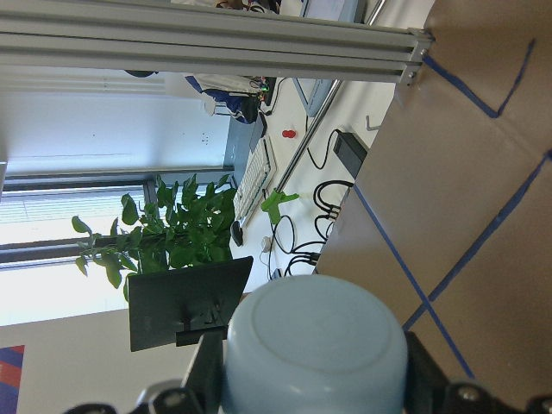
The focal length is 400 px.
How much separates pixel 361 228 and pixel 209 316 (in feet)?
2.320

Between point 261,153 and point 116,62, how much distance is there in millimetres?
889

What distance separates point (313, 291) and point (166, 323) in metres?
1.122

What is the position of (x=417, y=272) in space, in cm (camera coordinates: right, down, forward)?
(19.8, 9.2, 56.7)

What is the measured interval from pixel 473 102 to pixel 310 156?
0.566 meters

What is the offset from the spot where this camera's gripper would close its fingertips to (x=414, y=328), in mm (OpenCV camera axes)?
(186, 118, 421)

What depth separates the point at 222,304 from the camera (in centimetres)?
119.9

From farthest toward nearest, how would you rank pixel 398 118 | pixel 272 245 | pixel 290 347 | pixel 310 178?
pixel 272 245 > pixel 310 178 > pixel 398 118 > pixel 290 347

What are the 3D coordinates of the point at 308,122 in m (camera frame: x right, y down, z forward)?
(0.077, -0.212, 1.011)

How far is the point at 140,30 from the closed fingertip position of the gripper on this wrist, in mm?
354

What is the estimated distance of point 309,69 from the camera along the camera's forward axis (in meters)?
0.475

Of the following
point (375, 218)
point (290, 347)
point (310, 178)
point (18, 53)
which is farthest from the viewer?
point (310, 178)

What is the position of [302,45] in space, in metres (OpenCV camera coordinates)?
(0.027, -0.182, 0.450)

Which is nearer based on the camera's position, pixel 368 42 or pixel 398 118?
pixel 368 42

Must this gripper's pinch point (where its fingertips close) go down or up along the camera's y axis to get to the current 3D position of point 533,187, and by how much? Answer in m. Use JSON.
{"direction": "up", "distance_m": 0.077}

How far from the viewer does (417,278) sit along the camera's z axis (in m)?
0.568

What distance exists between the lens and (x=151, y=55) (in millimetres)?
409

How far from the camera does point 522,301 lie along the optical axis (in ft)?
1.379

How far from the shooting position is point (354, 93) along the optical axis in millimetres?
809

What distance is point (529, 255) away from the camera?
41.0 cm

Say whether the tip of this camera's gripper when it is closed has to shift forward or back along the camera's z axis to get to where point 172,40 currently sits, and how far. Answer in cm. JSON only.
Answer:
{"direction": "forward", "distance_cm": 24.2}

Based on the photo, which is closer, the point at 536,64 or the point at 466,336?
the point at 536,64

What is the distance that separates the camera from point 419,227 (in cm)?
55.7

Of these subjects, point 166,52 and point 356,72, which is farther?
point 356,72

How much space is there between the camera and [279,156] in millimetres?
1199

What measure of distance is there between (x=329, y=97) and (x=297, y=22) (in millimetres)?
371

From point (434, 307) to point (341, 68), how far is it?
0.337m
